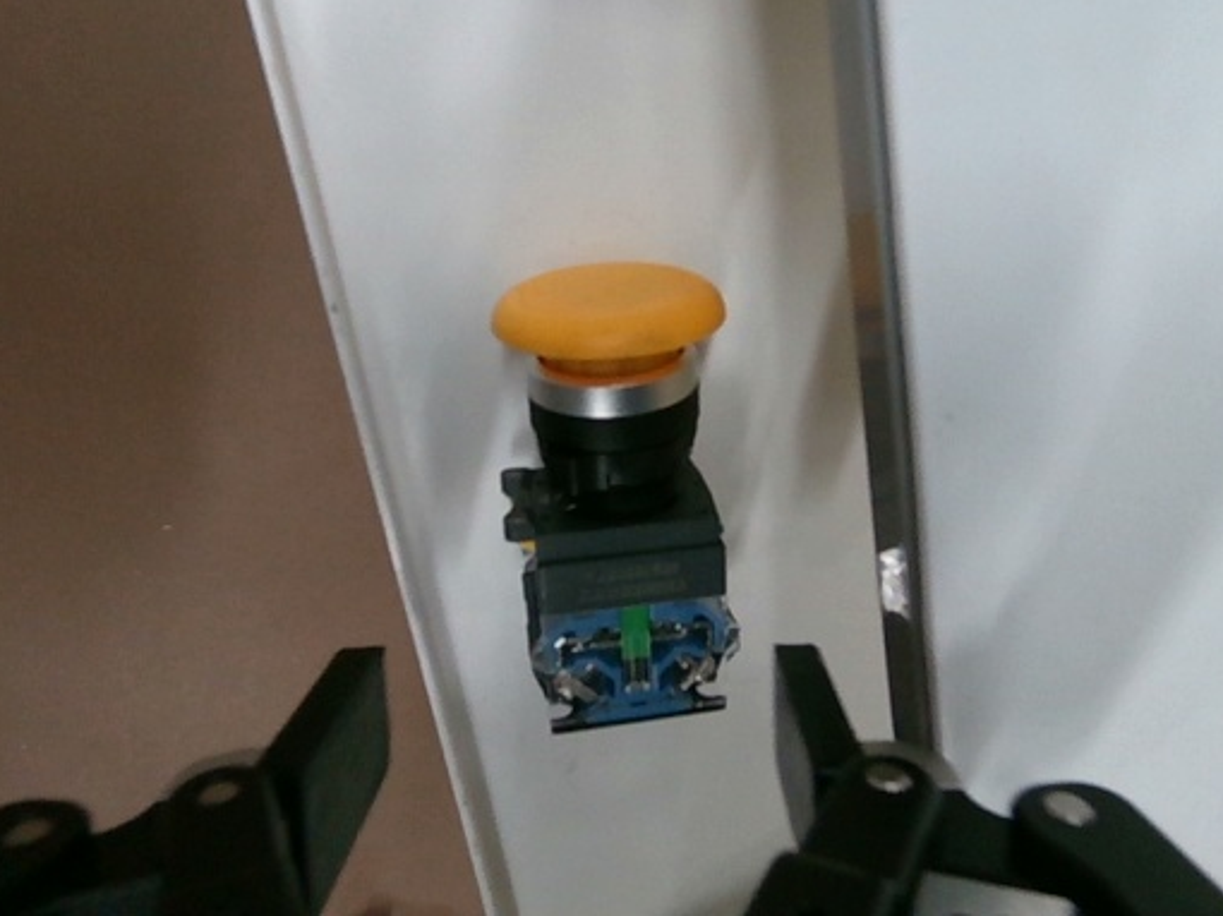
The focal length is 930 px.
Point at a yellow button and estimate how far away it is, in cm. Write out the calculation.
Pixel: (612, 317)
Opposite edges: (495, 329), (722, 308)
Size in the image = sqrt((722 - 495)**2 + (329 - 308)**2) = 228 px
True size ~ 3.5 cm
Distance = focal length * true size / size in the image = 930 * 3.5 / 228 = 14.3 cm
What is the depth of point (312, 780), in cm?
12.1
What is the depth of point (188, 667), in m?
0.417
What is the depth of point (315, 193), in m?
0.148
